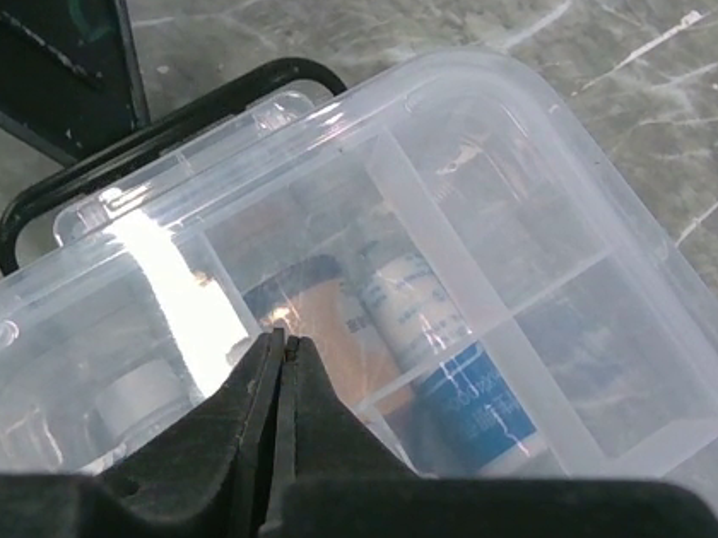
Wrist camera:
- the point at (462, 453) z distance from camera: 6.1 in.
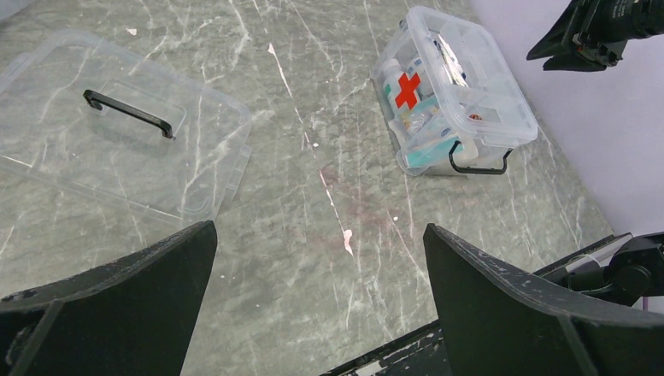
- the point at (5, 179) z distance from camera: 12.4 in.
